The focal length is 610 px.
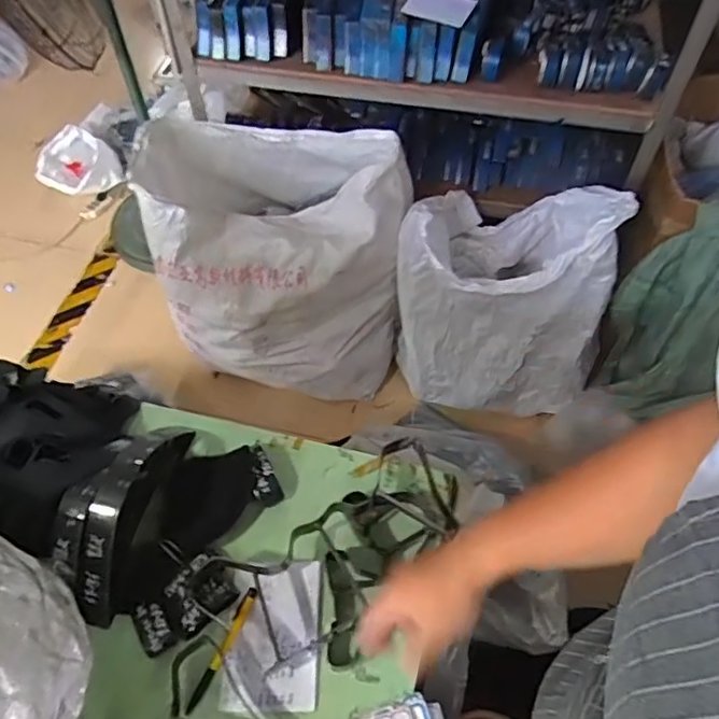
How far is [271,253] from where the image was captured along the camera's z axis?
138.0 cm

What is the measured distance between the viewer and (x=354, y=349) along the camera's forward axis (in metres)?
1.623

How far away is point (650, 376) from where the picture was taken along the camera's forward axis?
144.7cm

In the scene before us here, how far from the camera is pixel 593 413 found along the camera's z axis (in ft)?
5.169

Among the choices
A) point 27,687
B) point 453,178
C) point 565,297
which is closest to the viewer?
point 27,687

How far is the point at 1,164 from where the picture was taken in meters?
2.158

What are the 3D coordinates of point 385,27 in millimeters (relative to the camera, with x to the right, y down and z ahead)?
(54, -674, 1239)

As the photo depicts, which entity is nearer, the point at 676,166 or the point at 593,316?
the point at 593,316

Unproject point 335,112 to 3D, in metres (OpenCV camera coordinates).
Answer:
(-0.065, -0.665, 1.644)

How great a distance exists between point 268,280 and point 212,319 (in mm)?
163

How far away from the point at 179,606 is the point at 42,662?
0.594ft

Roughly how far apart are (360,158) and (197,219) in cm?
41.6

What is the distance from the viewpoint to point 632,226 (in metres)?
1.392

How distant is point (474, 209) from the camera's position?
1.525 meters

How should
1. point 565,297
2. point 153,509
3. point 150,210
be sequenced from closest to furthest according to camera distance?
point 153,509 → point 150,210 → point 565,297

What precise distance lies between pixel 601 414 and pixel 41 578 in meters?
1.346

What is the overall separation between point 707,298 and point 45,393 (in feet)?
4.307

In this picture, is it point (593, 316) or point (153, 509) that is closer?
point (153, 509)

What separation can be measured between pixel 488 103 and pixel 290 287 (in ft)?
1.938

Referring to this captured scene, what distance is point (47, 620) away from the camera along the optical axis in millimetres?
547

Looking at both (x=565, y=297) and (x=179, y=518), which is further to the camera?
(x=565, y=297)

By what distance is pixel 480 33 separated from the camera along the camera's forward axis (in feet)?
4.090

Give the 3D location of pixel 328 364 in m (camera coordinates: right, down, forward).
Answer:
(-0.081, 0.013, 1.617)
